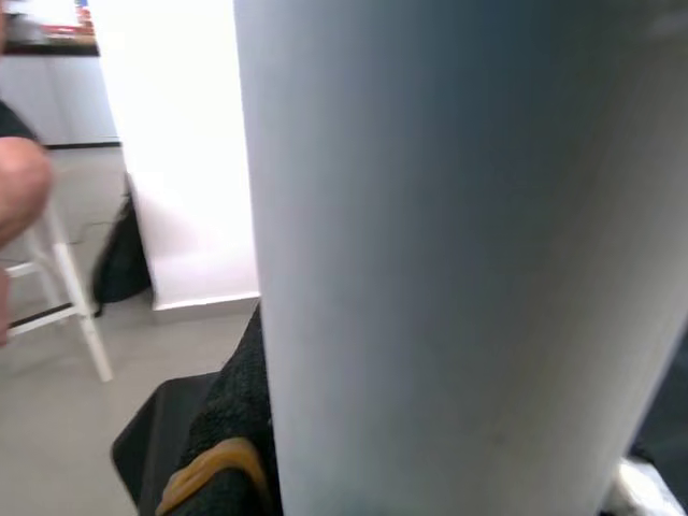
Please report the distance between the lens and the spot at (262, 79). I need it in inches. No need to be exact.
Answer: 3 in from the camera.
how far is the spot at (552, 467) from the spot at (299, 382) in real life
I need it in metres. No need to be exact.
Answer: approx 0.04 m
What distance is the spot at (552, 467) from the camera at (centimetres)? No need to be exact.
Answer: Looks like 7 cm.
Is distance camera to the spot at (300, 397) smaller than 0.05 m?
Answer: no
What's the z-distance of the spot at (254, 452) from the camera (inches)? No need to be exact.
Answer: 3 in.
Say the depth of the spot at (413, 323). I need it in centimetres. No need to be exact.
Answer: Close to 6 cm.
